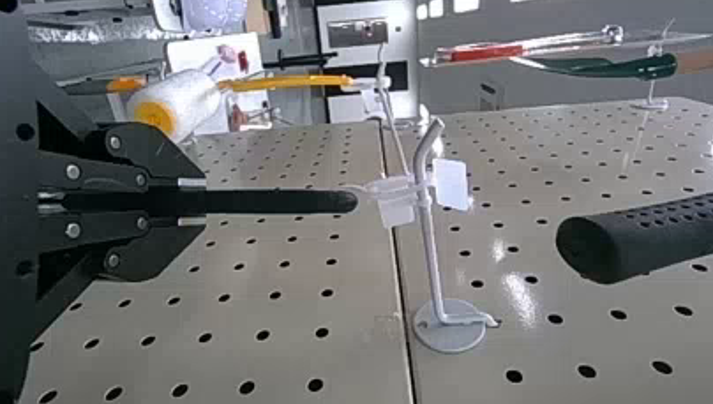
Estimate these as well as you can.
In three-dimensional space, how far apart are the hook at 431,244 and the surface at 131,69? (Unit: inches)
It comes to 94.3in.

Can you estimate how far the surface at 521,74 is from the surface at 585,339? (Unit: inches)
About 115.5in apart.

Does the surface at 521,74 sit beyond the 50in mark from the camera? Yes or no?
yes

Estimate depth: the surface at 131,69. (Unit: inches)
Somewhere near 81.2in.

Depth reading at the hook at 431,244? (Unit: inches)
It's 6.2in away.

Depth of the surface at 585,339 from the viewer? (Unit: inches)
Depth: 6.6in.

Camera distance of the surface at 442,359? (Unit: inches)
6.6in.

